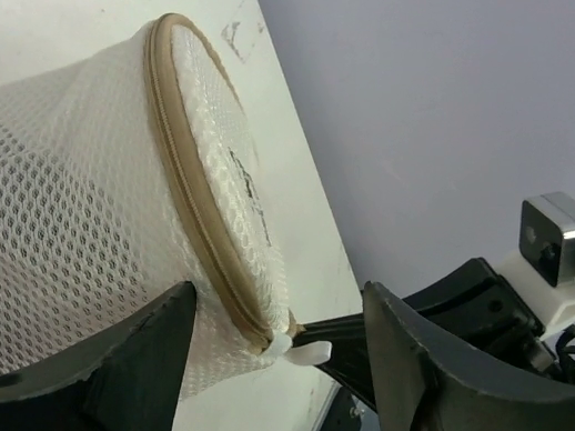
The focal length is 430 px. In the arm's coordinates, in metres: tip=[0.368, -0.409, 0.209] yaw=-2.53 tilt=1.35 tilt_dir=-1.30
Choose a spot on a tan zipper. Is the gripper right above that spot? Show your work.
Tan zipper: at (202, 220)
Going straight down, the gripper lands at: (261, 286)
Error right in the picture: about -0.028 m
Error up in the picture: about 0.017 m
Picture right, in the arm's axes = (cos(yaw), sin(yaw)) = (cos(-2.53), sin(-2.53)) = (-0.819, -0.574)
Picture up, in the arm's axes = (-sin(yaw), cos(yaw)) = (0.574, -0.819)
Move = error right * picture right + error up * picture up = -0.028 * (-0.819, -0.574) + 0.017 * (0.574, -0.819) = (0.033, 0.002) m
New position = tip + move = (0.368, -0.409) + (0.033, 0.002) = (0.401, -0.407) m
Distance to move = sqrt(0.033^2 + 0.002^2) = 0.033 m
Lined up (within 0.02 m)? 0.033 >= 0.02, so no
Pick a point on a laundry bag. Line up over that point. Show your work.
Laundry bag: at (103, 183)
Going straight down, the gripper lands at: (261, 286)
Error right in the picture: about -0.046 m
Error up in the picture: about 0.030 m
Picture right, in the arm's axes = (cos(yaw), sin(yaw)) = (cos(-2.53), sin(-2.53)) = (-0.819, -0.574)
Picture up, in the arm's axes = (-sin(yaw), cos(yaw)) = (0.574, -0.819)
Move = error right * picture right + error up * picture up = -0.046 * (-0.819, -0.574) + 0.030 * (0.574, -0.819) = (0.055, 0.002) m
New position = tip + move = (0.368, -0.409) + (0.055, 0.002) = (0.423, -0.407) m
Distance to move = sqrt(0.055^2 + 0.002^2) = 0.055 m
Lined up already (within 0.02 m)? 0.055 >= 0.02, so no
